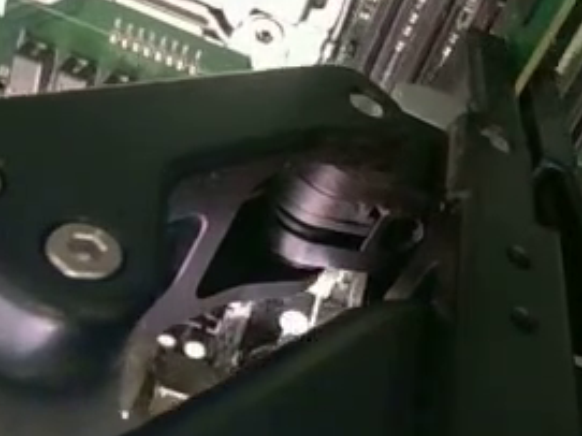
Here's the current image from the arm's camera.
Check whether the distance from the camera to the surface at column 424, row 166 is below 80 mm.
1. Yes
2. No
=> 2
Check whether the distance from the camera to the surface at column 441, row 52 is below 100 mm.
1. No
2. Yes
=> 1
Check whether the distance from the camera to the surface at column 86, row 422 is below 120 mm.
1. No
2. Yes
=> 2
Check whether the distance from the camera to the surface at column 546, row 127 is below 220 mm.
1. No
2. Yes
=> 2
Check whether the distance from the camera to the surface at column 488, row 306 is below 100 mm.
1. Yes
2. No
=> 1
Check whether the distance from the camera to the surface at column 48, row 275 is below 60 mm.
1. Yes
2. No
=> 2
